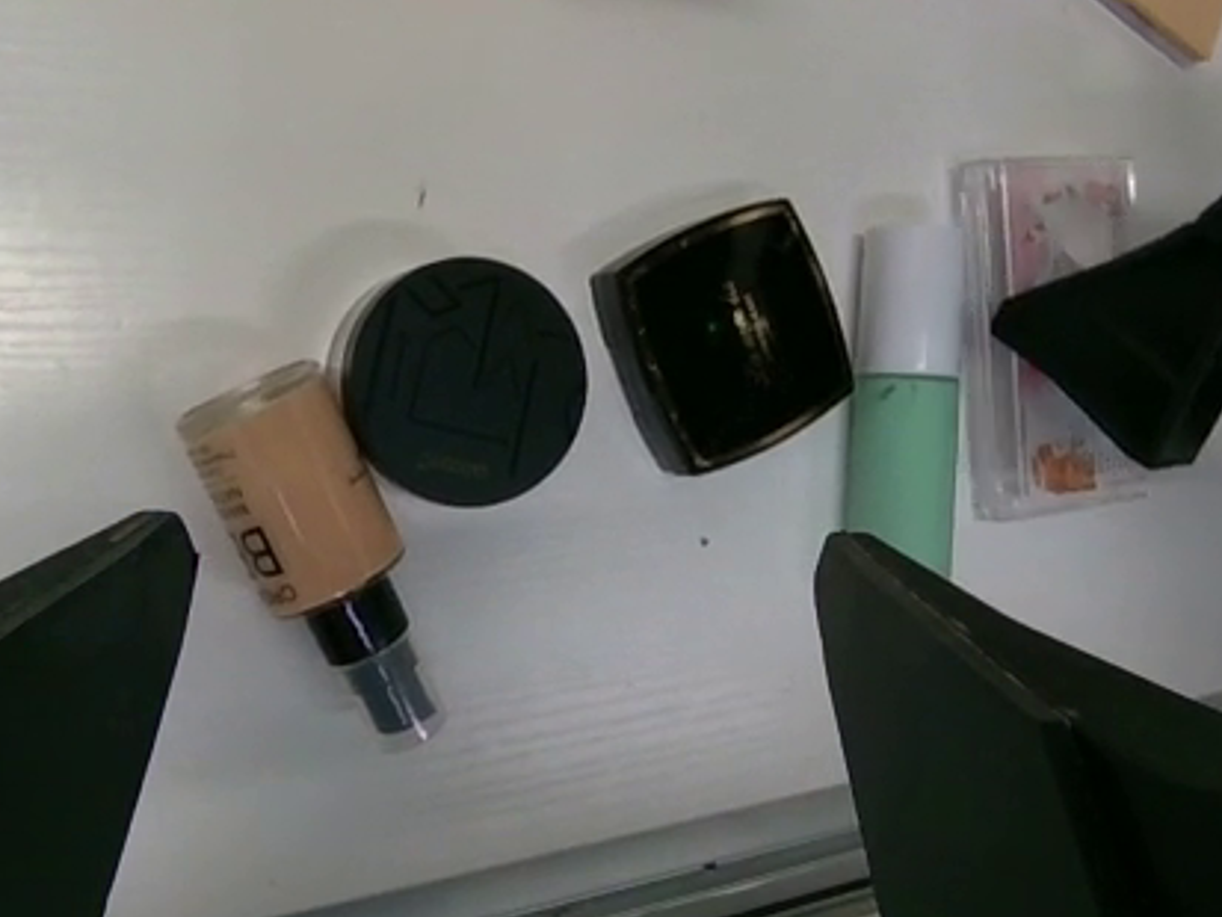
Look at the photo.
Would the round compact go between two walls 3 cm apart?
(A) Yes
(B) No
B
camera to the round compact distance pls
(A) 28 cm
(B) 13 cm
A
